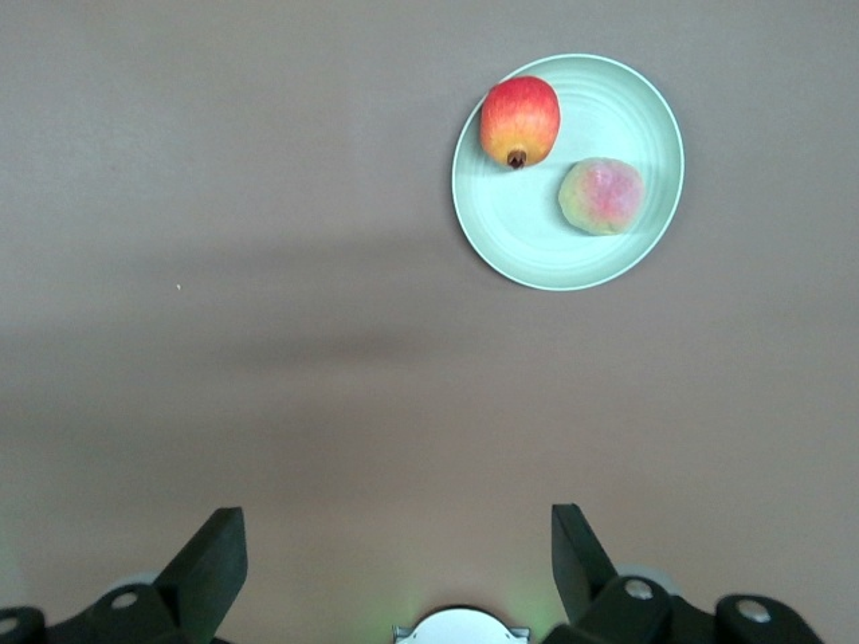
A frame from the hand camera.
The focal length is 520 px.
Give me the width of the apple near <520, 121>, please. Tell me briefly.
Maybe 7 cm.
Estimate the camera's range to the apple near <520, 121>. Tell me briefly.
Around 45 cm.
